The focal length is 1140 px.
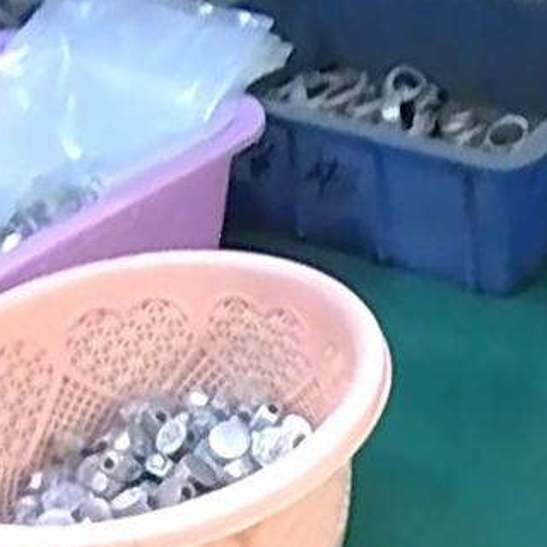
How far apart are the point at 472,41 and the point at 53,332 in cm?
33.8

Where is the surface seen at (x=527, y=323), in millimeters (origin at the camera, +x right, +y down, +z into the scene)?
(108, 21, 481)

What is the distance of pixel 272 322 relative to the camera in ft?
1.276

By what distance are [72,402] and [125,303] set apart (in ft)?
0.132

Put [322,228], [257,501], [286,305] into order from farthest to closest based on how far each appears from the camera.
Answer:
[322,228] → [286,305] → [257,501]

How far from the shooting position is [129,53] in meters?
0.562

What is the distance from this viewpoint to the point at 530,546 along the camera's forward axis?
369 mm

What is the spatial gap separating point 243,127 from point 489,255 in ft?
0.390

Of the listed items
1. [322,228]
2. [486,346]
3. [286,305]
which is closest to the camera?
[286,305]

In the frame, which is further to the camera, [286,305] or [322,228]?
[322,228]

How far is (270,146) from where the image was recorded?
0.545 meters

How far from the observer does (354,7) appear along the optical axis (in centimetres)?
67.1

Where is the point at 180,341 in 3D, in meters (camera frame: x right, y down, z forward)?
(-0.033, 0.024, 0.407)

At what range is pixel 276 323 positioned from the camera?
1.274ft

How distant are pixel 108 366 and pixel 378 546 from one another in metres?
0.116

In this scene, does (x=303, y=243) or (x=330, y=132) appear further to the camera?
(x=303, y=243)

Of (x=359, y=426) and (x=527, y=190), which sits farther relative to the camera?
(x=527, y=190)

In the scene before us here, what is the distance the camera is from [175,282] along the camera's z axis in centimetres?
39.8

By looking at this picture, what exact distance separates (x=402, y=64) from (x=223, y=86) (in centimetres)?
16.4

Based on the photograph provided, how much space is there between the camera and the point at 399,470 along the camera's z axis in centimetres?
39.5

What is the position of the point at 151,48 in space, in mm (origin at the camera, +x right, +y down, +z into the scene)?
(-58, -107, 559)

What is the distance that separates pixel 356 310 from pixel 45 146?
0.260 meters

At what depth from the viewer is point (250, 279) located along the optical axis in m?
0.389
